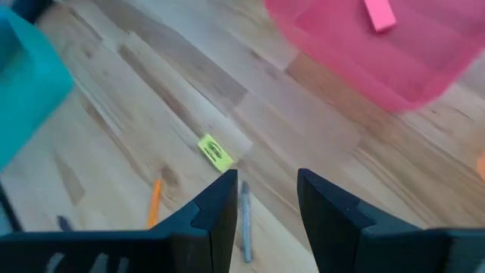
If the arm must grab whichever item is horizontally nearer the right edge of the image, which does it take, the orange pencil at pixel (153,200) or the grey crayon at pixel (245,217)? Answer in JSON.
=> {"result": "the grey crayon"}
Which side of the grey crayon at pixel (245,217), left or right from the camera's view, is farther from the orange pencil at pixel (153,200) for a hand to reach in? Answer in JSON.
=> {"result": "right"}
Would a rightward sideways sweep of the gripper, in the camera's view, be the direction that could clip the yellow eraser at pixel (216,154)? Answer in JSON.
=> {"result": "no"}
